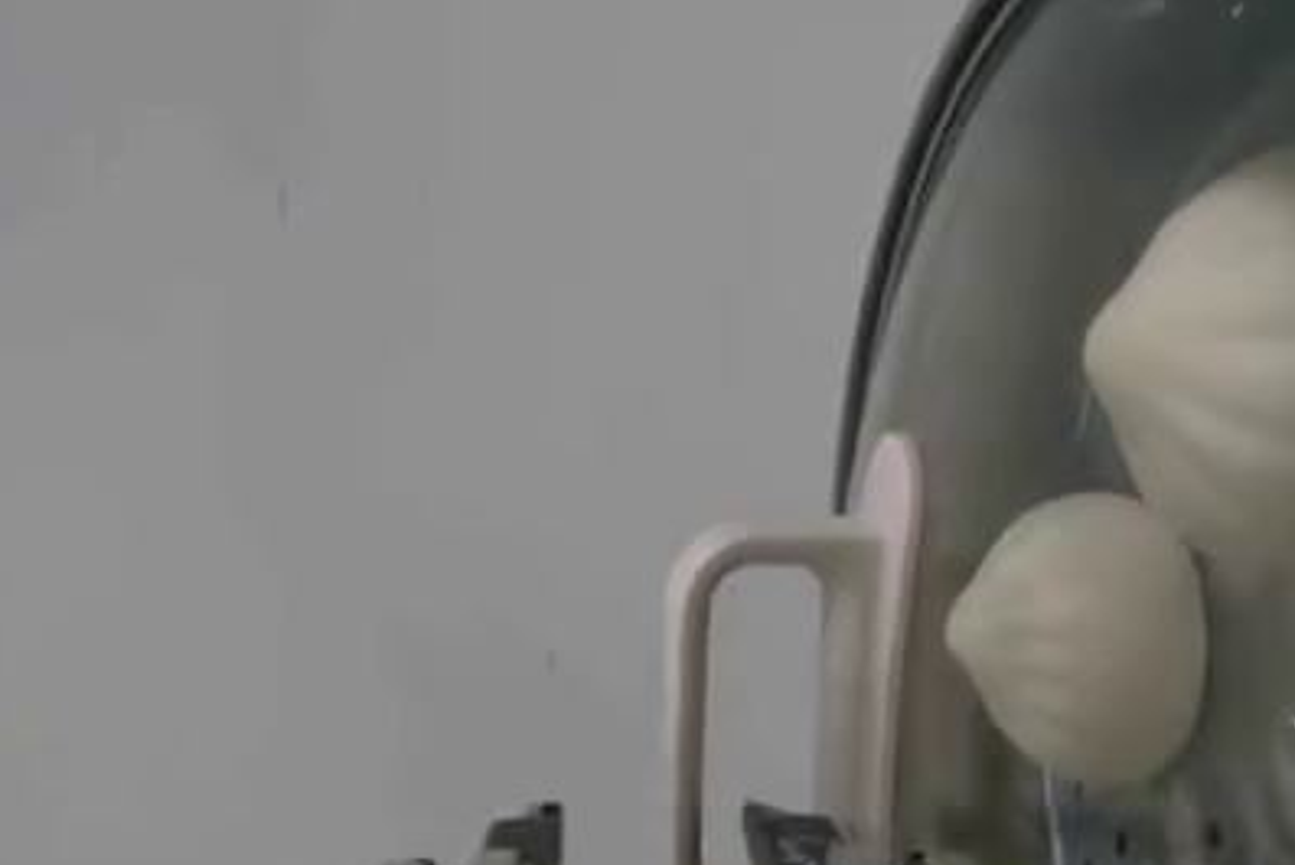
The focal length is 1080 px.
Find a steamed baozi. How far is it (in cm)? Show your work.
Position in the image: (1081, 615)
Edge pixels: (998, 542), (1190, 734)
Size in the image = sqrt((1190 - 998)^2 + (734 - 542)^2) = 272 px
Actual size ≈ 6.6 cm
Distance from the camera = focal length * actual size / size in the image = 1080 * 6.6 / 272 = 26.2 cm
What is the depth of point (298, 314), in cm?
51.5
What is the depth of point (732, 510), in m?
0.538
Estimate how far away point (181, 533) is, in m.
0.534
